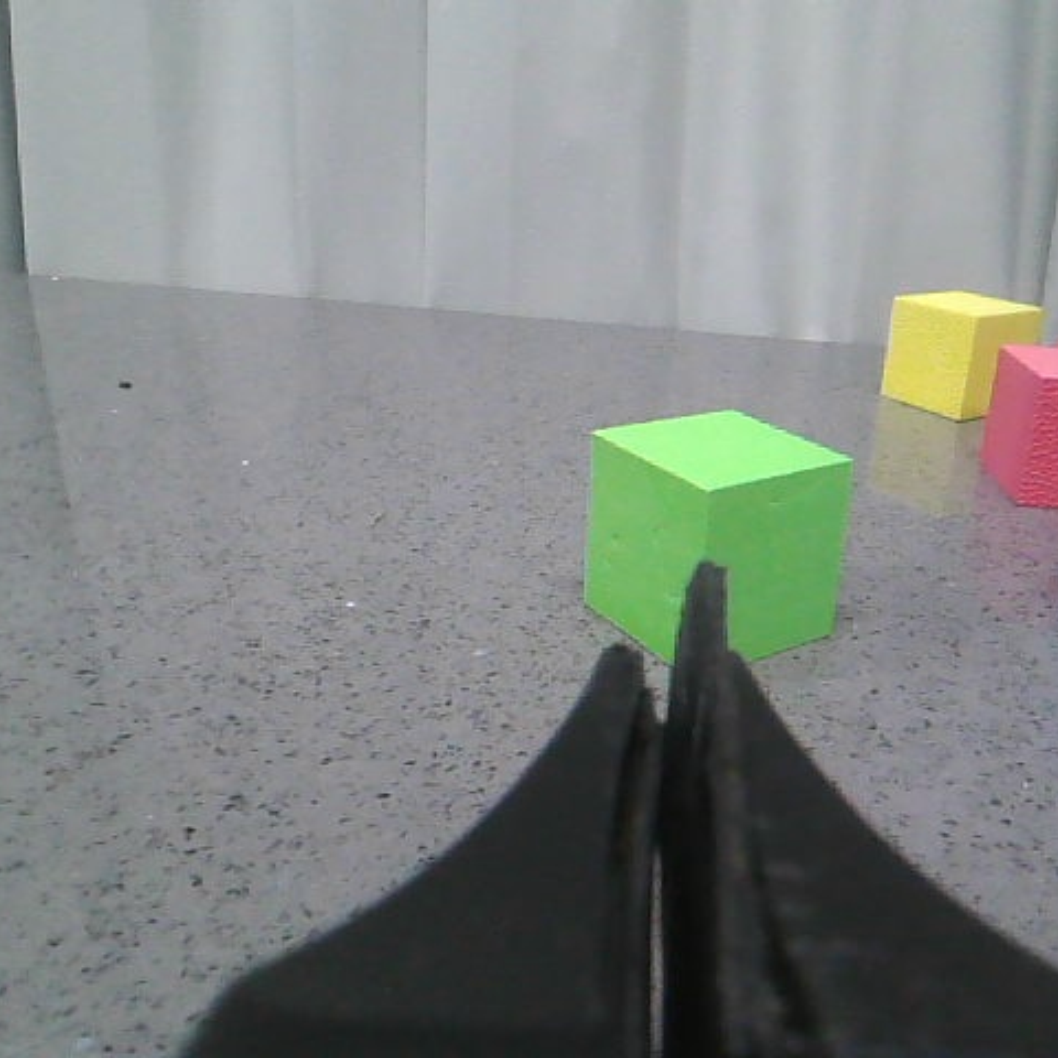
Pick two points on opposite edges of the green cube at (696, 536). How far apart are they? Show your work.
Physical span ~ 8.3 cm
Edge pixels: (587, 536), (847, 536)
Span in the image = 847 - 587 = 260 px
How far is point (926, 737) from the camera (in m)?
0.304
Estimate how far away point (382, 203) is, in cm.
76.0
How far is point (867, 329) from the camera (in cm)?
77.9
